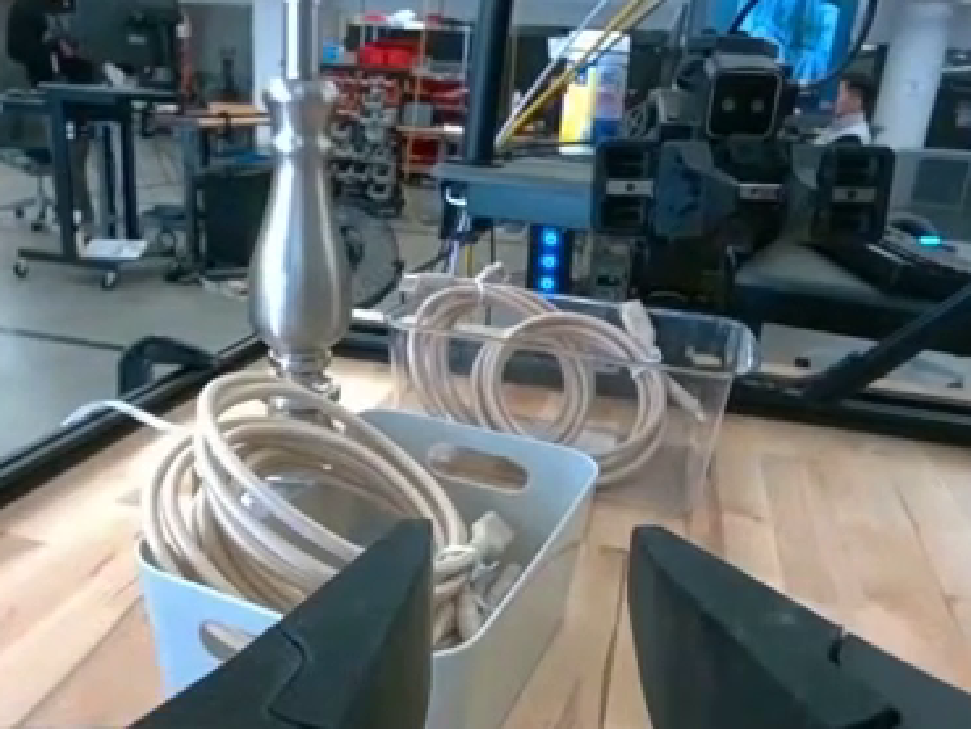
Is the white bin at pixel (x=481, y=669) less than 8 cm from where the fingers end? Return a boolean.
false

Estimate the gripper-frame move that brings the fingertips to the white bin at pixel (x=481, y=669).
left 0.2 cm; down 12.8 cm; forward 14.9 cm

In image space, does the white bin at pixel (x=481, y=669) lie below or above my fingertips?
below

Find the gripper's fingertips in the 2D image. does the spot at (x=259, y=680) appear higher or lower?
lower

